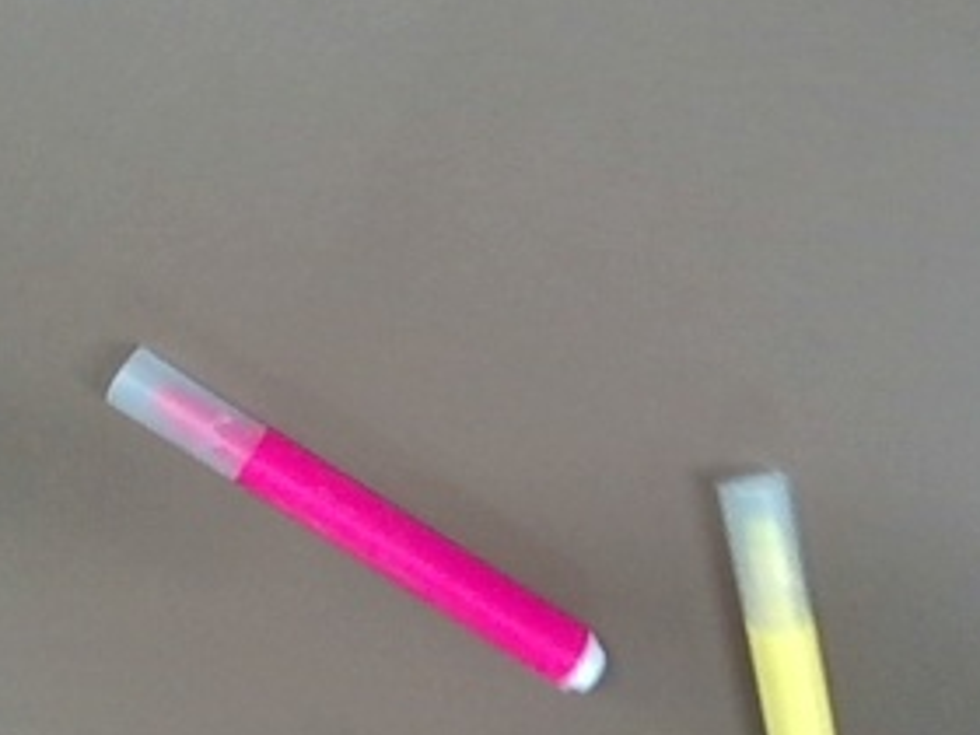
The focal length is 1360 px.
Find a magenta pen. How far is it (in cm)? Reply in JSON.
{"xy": [358, 526], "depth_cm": 31.7}
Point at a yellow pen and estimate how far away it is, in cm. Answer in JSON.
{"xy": [799, 733], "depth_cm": 32.2}
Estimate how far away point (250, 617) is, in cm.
33.1
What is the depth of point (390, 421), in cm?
31.6
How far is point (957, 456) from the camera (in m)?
0.309
